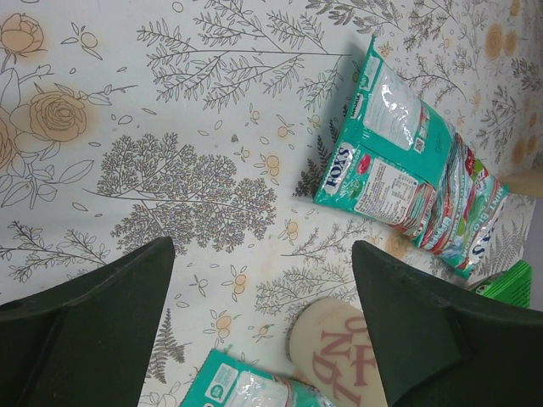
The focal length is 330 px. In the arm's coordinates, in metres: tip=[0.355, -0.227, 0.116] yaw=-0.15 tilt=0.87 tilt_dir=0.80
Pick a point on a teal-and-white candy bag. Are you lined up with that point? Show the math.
Teal-and-white candy bag: at (226, 381)
Spot straight below the gripper: (184, 209)
Error right in the image: about 0.026 m
Error up in the image: about -0.143 m
Image right, in the arm's axes = (cos(yaw), sin(yaw)) = (cos(-0.15), sin(-0.15)) = (0.989, -0.149)
Image up, in the arm's axes = (-sin(yaw), cos(yaw)) = (0.149, 0.989)
Move = error right * image right + error up * image up = 0.026 * (0.989, -0.149) + (-0.143) * (0.149, 0.989) = (0.004, -0.145) m
Target = tip + move = (0.355, -0.227) + (0.004, -0.145) = (0.359, -0.372) m
Length of the move = sqrt(0.004^2 + (-0.145)^2) = 0.145 m
Lined up (within 0.02 m)? 0.145 >= 0.02, so no
